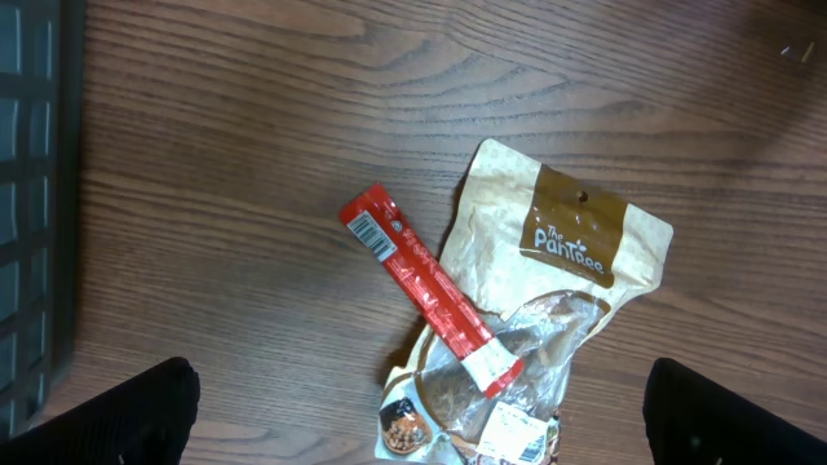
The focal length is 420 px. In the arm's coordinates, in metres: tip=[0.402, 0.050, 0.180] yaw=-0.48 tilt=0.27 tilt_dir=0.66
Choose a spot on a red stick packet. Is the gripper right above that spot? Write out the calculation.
Red stick packet: pixel (371, 217)
Spot straight below the gripper: (382, 227)
Error right in the picture: about -0.007 m
Error up in the picture: about 0.007 m
Picture right, in the arm's axes = (cos(yaw), sin(yaw)) = (cos(-0.48), sin(-0.48)) = (0.887, -0.462)
Picture up, in the arm's axes = (-sin(yaw), cos(yaw)) = (0.462, 0.887)
Move = error right * picture right + error up * picture up = -0.007 * (0.887, -0.462) + 0.007 * (0.462, 0.887) = (-0.003, 0.009) m
New position = tip + move = (0.402, 0.050) + (-0.003, 0.009) = (0.399, 0.059) m
Distance to move = sqrt((-0.003)^2 + 0.009^2) = 0.009 m
Lined up (within 0.02 m)? 0.009 < 0.02, so yes
